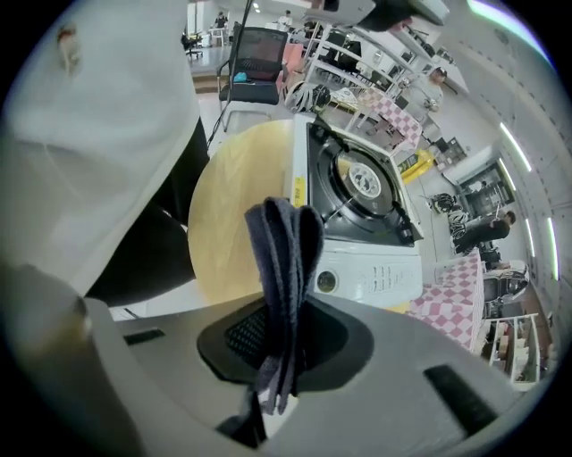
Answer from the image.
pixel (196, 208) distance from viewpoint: 0.206 m
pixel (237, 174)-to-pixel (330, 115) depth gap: 1.554 m
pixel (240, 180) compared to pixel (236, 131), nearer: pixel (240, 180)
